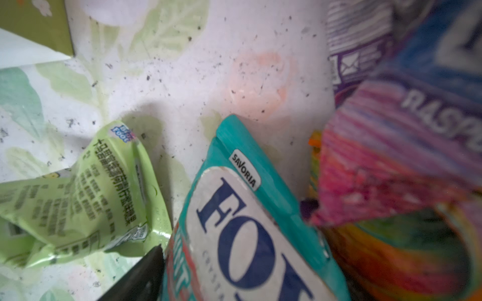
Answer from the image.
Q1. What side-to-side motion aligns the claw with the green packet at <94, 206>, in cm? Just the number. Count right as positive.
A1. -6.7

